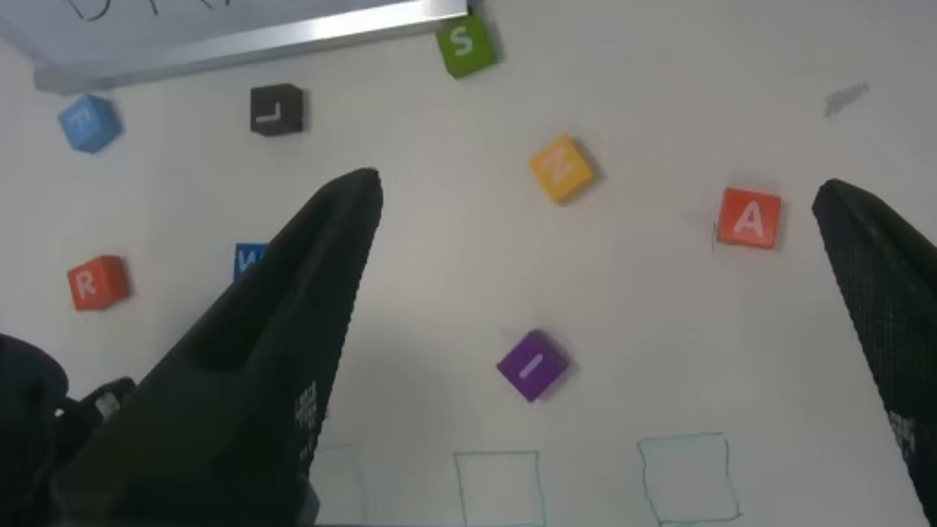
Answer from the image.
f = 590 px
Check whether the block at (89, 120) measures more than 2.1 centimetres from side to side.
A: No
B: Yes
B
